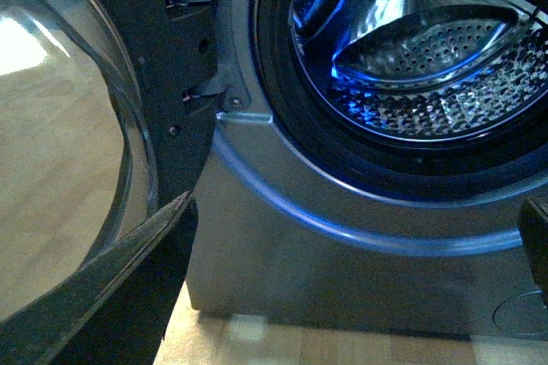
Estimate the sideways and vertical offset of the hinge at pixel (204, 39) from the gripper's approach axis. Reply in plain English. Go 10.4 centimetres left and 2.9 centimetres down.
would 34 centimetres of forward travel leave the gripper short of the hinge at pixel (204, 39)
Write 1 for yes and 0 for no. 0
